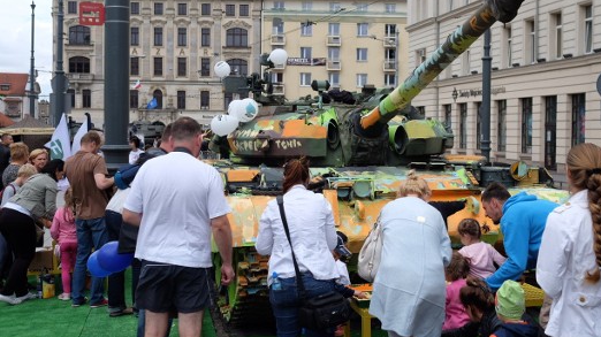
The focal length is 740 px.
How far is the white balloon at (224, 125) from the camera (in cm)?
943.0
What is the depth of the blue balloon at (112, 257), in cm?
612.9
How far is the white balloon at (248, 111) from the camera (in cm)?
935.9
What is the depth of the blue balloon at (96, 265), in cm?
625.4
